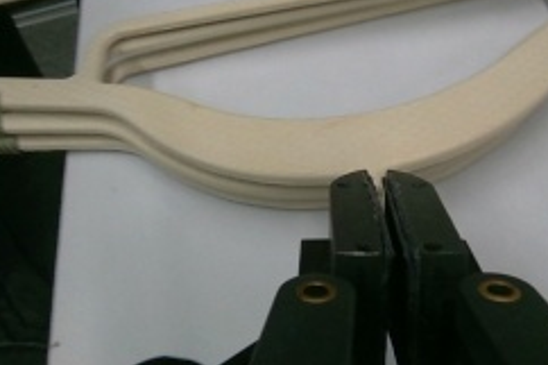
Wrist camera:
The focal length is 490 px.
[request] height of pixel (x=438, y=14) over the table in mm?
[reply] Its height is 0 millimeters.
